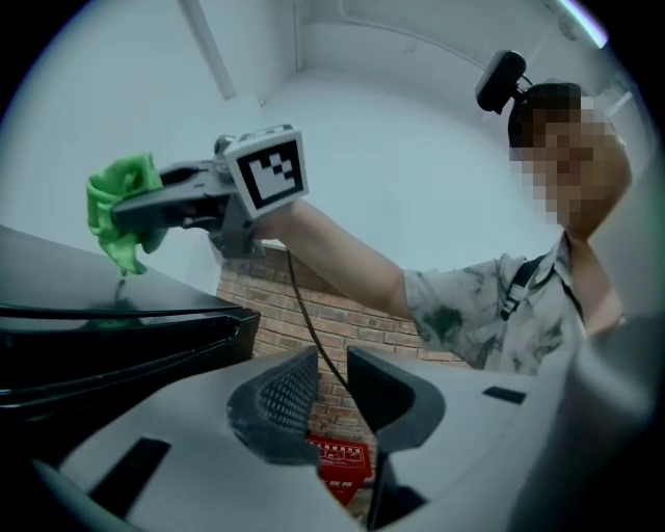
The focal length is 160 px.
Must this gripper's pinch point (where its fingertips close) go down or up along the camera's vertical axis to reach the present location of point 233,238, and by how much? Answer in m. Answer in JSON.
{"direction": "up", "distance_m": 0.085}

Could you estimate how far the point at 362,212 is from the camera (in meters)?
0.59

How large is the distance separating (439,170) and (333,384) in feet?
3.90

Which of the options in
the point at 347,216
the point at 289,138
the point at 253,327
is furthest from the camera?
the point at 347,216

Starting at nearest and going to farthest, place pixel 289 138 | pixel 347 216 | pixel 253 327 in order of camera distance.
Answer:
pixel 289 138
pixel 253 327
pixel 347 216

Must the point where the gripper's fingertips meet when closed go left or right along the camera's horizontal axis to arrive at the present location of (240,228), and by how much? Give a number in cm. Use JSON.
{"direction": "left", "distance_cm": 10.1}

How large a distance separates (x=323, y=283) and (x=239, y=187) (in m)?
0.61

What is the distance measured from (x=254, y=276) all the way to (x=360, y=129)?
0.95 m

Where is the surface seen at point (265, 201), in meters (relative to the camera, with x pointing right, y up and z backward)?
(-0.062, 0.061, -0.132)

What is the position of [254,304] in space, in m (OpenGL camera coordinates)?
(-0.368, -0.178, -0.685)

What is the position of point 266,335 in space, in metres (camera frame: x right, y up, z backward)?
(-0.305, -0.316, -0.665)

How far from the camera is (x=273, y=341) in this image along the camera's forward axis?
2.171 feet

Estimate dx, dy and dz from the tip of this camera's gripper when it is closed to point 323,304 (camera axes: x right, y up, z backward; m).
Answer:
(-0.047, -0.116, -0.581)

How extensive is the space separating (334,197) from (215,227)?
0.53m

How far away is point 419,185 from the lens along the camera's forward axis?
0.63 m

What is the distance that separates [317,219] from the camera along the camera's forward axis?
0.656 feet

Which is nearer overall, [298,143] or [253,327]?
[298,143]

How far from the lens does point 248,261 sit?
715 millimetres

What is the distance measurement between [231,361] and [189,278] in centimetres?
62.2

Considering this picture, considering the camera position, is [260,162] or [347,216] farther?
[347,216]

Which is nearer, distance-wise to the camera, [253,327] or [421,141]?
[253,327]

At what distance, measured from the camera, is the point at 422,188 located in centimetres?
62.5

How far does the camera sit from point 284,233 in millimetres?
200

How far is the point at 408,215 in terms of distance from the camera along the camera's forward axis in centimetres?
59.8

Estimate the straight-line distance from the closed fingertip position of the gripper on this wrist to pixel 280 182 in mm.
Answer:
143

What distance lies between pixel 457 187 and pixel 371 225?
57.4 cm

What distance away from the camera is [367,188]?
23.93 inches
